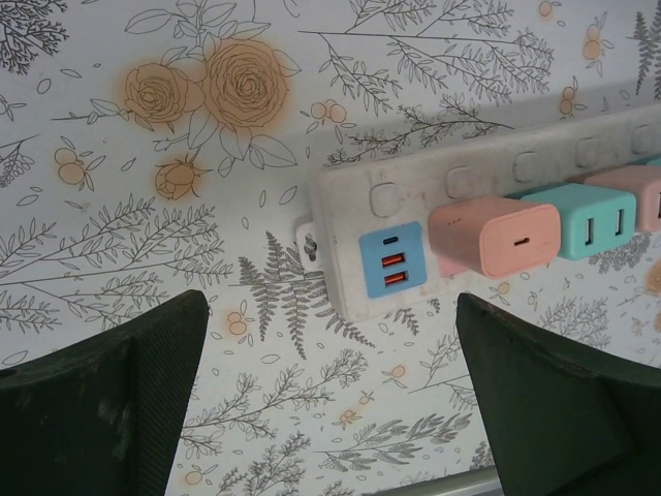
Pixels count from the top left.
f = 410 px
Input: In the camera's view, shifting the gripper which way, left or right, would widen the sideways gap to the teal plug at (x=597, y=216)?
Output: Left
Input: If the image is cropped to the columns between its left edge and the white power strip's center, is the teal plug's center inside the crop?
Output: No
